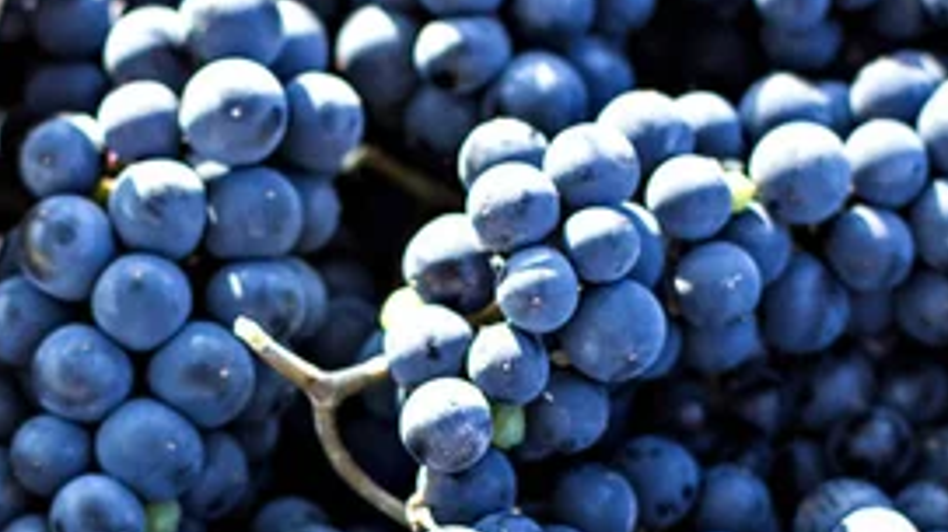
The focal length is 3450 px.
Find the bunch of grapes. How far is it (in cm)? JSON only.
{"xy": [155, 299], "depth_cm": 50.8}
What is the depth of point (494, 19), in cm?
53.4
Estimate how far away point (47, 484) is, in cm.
51.6
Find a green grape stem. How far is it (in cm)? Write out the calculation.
Location: (330, 407)
Edge pixels: (250, 316), (407, 526)
Apparent span = √((407 − 250)² + (526 − 316)²) = 262 px
True span ≈ 3.8 cm
Depth = focal length × true span / apparent span = 3450 × 3.8 / 262 = 50.0 cm
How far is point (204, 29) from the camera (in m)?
0.52
